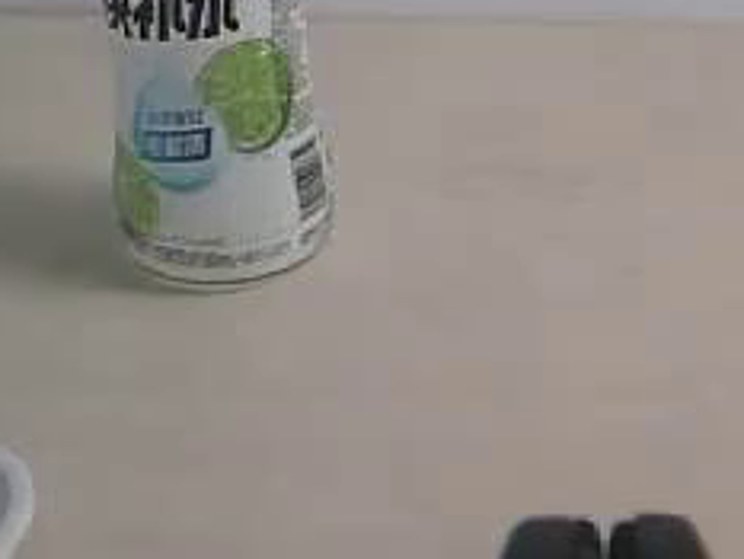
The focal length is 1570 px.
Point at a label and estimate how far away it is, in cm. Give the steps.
Pixel: (221, 193)
Endpoints: (117, 74), (308, 61)
Apparent size = √((308 - 117)² + (74 - 61)²) = 191 px
True size ≈ 5.7 cm
Depth = focal length × true size / apparent size = 1570 × 5.7 / 191 = 46.9 cm
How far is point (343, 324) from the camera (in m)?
0.506
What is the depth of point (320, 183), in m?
0.527
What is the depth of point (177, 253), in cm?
51.4
